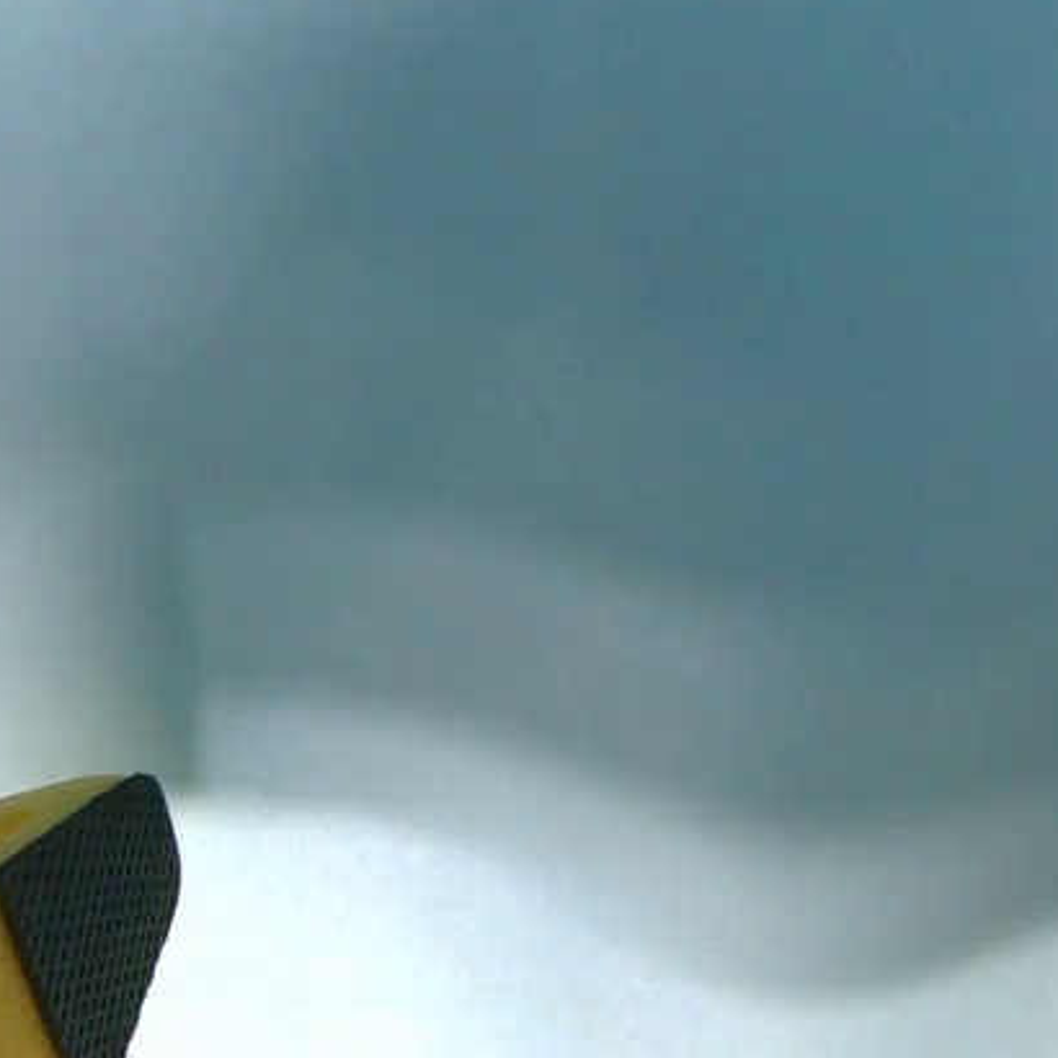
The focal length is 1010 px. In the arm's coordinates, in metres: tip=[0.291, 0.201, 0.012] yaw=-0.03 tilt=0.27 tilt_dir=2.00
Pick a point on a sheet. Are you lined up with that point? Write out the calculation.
Sheet: at (667, 287)
Where the gripper would land: (664, 800)
Error right in the picture ≈ 0.002 m
Error up in the picture ≈ 0.049 m
Picture right, in the arm's axes = (cos(yaw), sin(yaw)) = (cos(-0.03), sin(-0.03)) = (1.000, -0.030)
Picture up, in the arm's axes = (-sin(yaw), cos(yaw)) = (0.030, 1.000)
Move = error right * picture right + error up * picture up = 0.002 * (1.000, -0.030) + 0.049 * (0.030, 1.000) = (0.003, 0.049) m
Goal = tip + move = (0.291, 0.201) + (0.003, 0.049) = (0.294, 0.250) m
Length of the move = sqrt(0.003^2 + 0.049^2) = 0.049 m
Lined up (within 0.02 m)? 0.049 >= 0.02, so no
